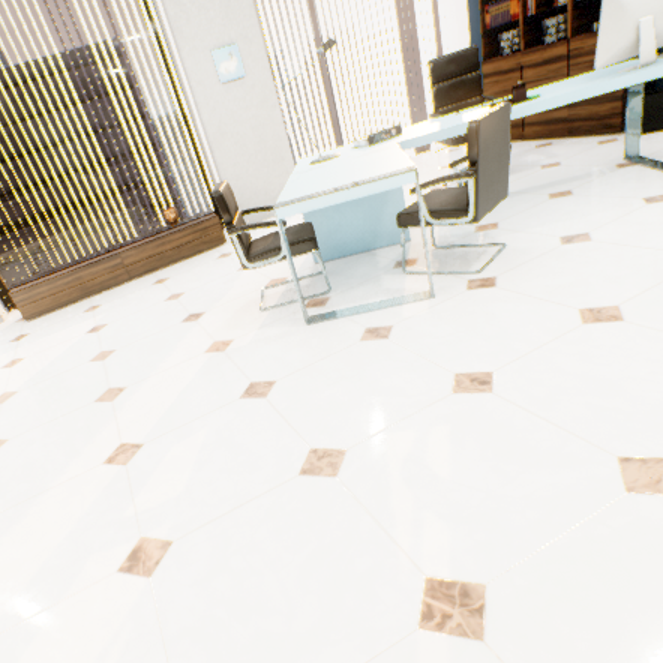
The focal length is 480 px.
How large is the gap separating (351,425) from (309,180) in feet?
6.18

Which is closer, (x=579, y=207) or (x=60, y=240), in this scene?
(x=579, y=207)

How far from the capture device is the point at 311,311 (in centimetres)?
328

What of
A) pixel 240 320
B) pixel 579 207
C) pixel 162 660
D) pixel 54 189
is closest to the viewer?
pixel 162 660

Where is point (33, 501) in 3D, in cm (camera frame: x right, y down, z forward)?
(-139, 80, 204)

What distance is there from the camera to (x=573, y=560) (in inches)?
51.7

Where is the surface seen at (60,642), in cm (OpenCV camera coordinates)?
(-86, 99, 135)

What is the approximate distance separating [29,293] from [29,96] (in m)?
58.0

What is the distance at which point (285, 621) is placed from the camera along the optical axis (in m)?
1.29

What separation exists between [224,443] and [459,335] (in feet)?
4.27

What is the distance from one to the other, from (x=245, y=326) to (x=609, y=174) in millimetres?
3258

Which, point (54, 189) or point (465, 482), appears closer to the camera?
point (465, 482)

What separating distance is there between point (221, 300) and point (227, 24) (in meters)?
3.57

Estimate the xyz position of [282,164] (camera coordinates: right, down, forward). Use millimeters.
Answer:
(-660, -2108, 6340)

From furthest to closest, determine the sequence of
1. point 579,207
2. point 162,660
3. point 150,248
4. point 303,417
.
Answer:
point 150,248
point 579,207
point 303,417
point 162,660

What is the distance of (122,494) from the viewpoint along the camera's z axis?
1955 millimetres

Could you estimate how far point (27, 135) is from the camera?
50102 mm

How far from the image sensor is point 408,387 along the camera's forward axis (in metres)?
2.21

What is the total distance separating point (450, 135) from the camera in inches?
148

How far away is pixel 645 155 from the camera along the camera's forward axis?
4570 millimetres

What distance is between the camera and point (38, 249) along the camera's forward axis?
174 ft

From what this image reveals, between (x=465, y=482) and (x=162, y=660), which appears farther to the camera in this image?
(x=465, y=482)

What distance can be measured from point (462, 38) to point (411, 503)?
7.53 metres
